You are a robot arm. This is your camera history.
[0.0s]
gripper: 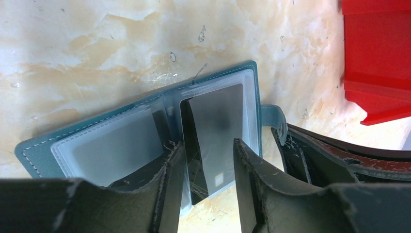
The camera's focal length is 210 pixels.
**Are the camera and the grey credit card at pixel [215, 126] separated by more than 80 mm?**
yes

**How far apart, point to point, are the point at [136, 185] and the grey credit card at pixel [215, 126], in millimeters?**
87 mm

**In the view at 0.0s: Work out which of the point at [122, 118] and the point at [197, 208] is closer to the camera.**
the point at [122, 118]

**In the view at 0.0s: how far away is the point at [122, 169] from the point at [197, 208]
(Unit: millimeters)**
85 mm

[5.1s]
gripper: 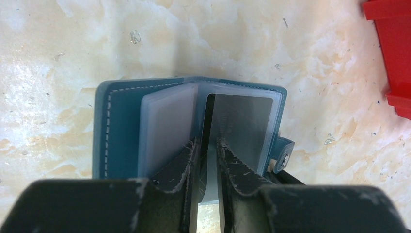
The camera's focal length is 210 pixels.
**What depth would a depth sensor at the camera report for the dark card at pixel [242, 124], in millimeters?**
148 mm

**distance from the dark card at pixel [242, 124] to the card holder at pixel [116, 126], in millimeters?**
87 mm

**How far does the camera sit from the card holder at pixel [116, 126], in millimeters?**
89 mm

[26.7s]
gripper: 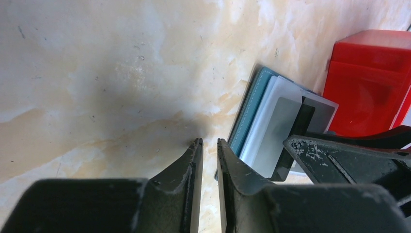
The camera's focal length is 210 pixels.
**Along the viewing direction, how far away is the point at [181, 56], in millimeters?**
118 mm

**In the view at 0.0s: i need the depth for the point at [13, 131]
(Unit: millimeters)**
102 mm

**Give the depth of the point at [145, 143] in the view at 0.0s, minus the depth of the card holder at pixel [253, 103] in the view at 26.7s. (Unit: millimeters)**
-31 mm

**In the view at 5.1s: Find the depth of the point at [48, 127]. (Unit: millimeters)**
129 mm

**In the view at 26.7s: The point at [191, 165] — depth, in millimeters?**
94 mm

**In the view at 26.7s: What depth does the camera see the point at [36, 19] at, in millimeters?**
74 mm

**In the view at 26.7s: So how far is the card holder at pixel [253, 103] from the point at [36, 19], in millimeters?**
137 mm

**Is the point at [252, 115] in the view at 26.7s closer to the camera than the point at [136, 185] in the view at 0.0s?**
no

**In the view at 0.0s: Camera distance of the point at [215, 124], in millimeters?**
149 mm

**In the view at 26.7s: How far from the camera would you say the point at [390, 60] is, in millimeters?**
219 mm

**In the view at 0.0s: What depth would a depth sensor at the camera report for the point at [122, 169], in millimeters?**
133 mm

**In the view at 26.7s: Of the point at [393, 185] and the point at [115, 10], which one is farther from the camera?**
the point at [393, 185]

